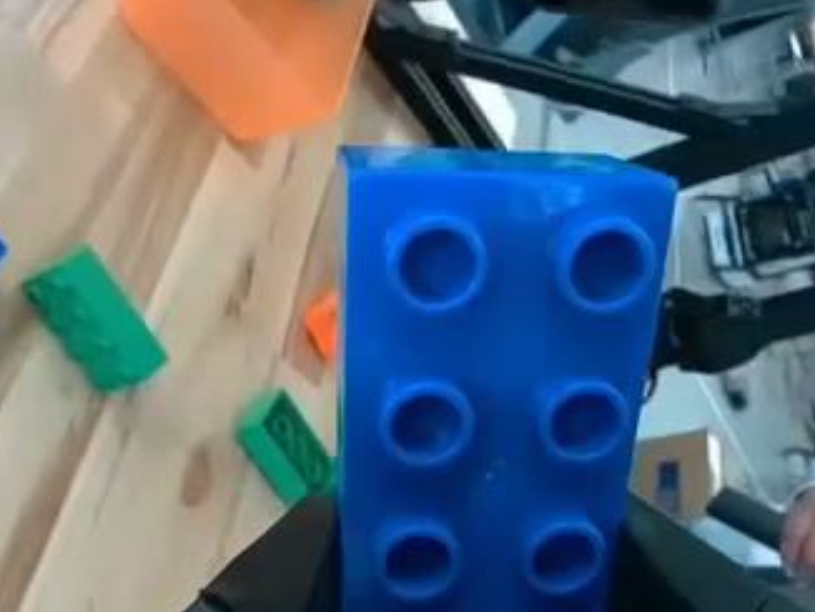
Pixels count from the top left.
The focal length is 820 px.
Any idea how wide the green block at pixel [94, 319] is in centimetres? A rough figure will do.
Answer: 4
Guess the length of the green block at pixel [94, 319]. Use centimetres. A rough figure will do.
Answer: 6
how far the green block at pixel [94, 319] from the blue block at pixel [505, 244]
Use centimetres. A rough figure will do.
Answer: 31
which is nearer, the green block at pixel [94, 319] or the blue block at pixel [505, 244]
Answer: blue block
